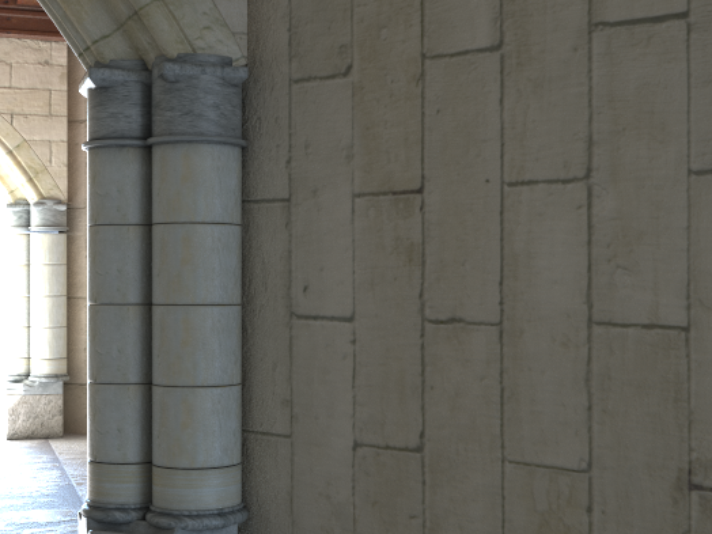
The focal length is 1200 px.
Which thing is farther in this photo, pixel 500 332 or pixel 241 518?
pixel 241 518

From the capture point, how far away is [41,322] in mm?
8921

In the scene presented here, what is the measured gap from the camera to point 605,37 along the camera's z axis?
276cm

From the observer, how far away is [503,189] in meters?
2.95

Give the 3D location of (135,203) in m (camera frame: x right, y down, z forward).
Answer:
(-0.64, -0.18, 3.52)

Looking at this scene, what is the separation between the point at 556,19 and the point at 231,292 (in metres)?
1.23

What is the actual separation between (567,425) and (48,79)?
7.00 meters

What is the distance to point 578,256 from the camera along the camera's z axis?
9.18ft

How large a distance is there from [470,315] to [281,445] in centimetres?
79

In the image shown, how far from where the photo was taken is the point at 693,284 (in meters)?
2.60

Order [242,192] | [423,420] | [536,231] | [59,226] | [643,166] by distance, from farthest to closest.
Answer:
[59,226], [242,192], [423,420], [536,231], [643,166]

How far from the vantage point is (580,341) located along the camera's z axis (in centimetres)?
279

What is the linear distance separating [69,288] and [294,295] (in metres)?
6.15

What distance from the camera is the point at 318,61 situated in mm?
3395

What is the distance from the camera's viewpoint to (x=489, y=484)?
117 inches

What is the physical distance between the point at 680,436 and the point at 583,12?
100 centimetres

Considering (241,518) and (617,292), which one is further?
(241,518)

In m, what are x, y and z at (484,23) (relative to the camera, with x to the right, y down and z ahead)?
(0.32, -0.60, 3.00)

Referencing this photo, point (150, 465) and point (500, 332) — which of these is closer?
point (500, 332)

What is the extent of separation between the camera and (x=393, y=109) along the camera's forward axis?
3200 millimetres

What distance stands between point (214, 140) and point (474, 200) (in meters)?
0.83

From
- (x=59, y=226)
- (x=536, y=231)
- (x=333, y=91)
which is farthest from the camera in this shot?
(x=59, y=226)

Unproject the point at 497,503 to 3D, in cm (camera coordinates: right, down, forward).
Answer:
(35, 58, 294)
